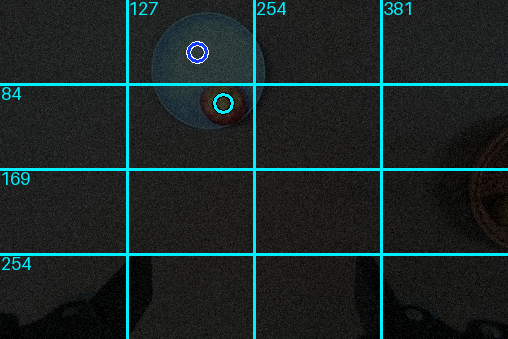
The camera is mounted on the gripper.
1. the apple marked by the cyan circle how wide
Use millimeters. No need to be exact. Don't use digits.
seventy-eight millimetres
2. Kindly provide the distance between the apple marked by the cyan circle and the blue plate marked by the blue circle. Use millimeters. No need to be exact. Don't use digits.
one hundred sixteen millimetres
